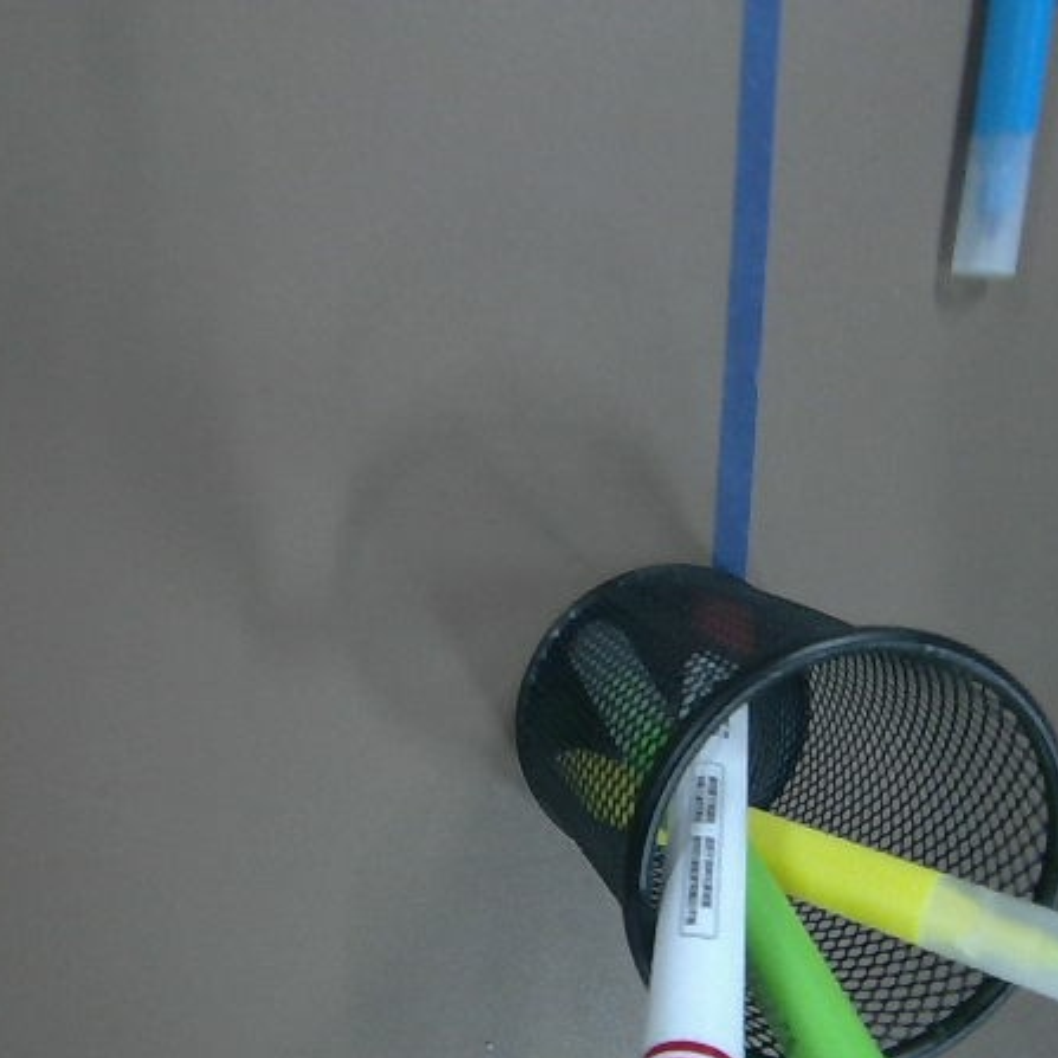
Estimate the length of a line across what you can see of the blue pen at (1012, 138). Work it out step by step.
Physical span ~ 1.5 cm
Edges: (973, 133), (1034, 142)
Span in pixels = sqrt((1034 - 973)**2 + (142 - 133)**2) = 62 px
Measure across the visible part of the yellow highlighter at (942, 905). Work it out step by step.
Physical span ~ 1.4 cm
Edges: (926, 947), (953, 878)
Span in pixels = sqrt((953 - 926)**2 + (947 - 878)**2) = 74 px
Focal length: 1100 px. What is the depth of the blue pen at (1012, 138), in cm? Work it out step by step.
Depth = focal length * physical span / span in pixels = 1100 * 1.5 / 62 = 26.6 cm
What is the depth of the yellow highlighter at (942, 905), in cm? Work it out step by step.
Depth = focal length * physical span / span in pixels = 1100 * 1.4 / 74 = 20.8 cm
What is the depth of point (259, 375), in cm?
26.0
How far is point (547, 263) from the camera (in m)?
0.27
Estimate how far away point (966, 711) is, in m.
0.22
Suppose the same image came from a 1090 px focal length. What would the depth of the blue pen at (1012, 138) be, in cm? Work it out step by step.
Depth = focal length * physical span / span in pixels = 1090 * 1.5 / 62 = 26.4 cm
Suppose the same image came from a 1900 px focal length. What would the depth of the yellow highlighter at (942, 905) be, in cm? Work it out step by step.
Depth = focal length * physical span / span in pixels = 1900 * 1.4 / 74 = 35.9 cm
